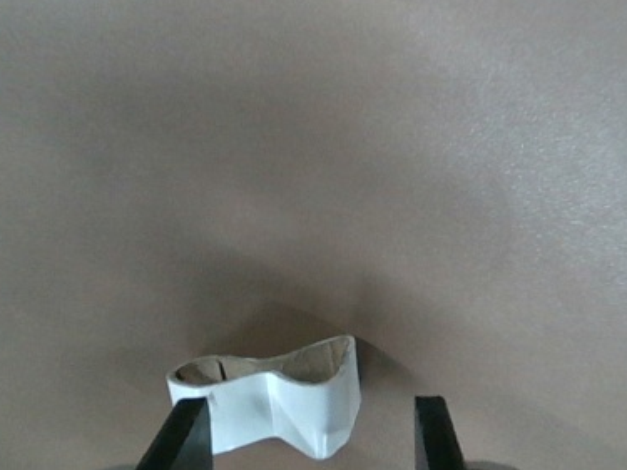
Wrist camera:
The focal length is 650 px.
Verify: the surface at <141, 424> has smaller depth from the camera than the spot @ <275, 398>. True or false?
false
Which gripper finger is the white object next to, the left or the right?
It is next to the left gripper finger.
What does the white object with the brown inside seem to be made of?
It seems to be made of cardboard or thick paper.
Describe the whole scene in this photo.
A bent, hollow white object with a brown inside sits on a plain brownish-grey surface near the bottom of the view. Two dark gripper fingers reach in from the bottom edge, and the rest of the surface is empty apart from soft shadows and a shiny patch of light on the right.
